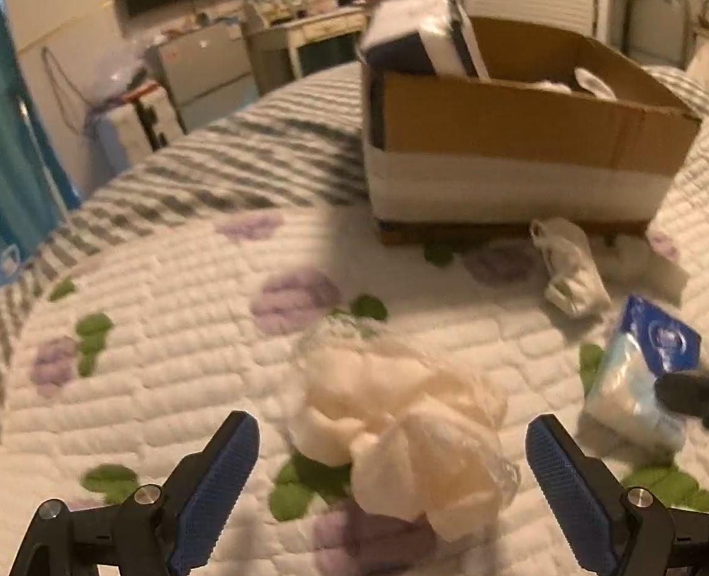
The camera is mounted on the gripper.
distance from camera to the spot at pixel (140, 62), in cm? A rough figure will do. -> 119 cm
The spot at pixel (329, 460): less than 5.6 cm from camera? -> No
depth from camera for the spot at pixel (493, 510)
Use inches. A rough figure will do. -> 4 in
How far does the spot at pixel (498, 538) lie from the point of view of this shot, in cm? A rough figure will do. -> 11 cm
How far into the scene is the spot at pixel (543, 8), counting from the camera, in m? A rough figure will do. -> 1.47 m
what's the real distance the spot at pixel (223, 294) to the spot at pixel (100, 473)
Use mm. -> 119 mm
